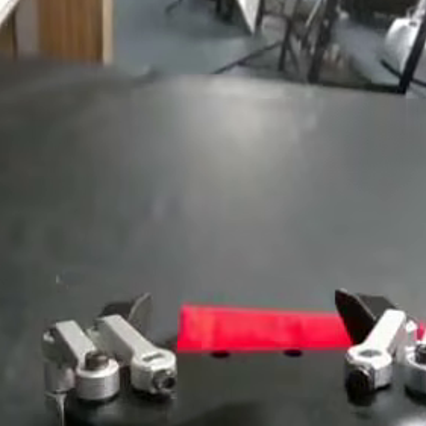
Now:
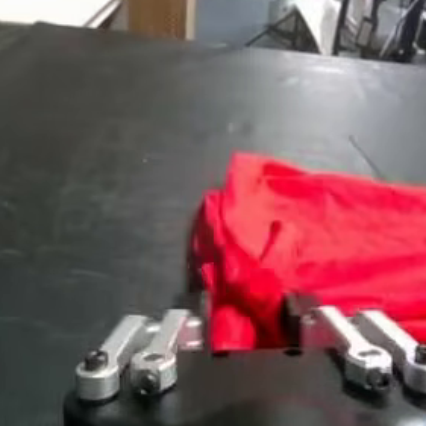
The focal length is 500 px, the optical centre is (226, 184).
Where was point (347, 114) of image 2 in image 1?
[283, 170]
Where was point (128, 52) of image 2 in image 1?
[33, 88]
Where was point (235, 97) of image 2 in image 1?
[160, 154]
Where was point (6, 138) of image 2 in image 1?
out of view
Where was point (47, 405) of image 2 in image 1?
out of view
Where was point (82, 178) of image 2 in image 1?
out of view
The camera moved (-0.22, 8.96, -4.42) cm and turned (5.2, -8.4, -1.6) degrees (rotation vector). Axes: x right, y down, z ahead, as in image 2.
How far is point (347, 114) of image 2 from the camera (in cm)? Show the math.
Same point in image 1: (283, 170)
Lens distortion: small
With the camera's turn undone = (283, 170) rotated by (-5.2, 8.4, 1.6) degrees = (359, 218)
Disparity in y = 218 − 114 = 104 px
Pixels from centre = 218 − 184 = 34 px
Depth = (focal length × move down − pixels from centre × move ahead) / disparity = (500 × 8.96 − 34 × (-4.42)) / 104 = (4480 − (-150.28)) / 104 = 4630.28 / 104 = 44.5 cm
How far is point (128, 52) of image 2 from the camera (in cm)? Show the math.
Same point in image 1: (33, 88)
Lens distortion: small
With the camera's turn undone = (33, 88) rotated by (-5.2, 8.4, 1.6) degrees = (117, 133)
Disparity in y = 133 − 52 = 81 px
Pixels from centre = 133 − 184 = -51 px
Depth = (focal length × move down − pixels from centre × move ahead) / disparity = (500 × 8.96 − (-51) × (-4.42)) / 81 = (4480 − 225.42) / 81 = 4254.58 / 81 = 52.5 cm
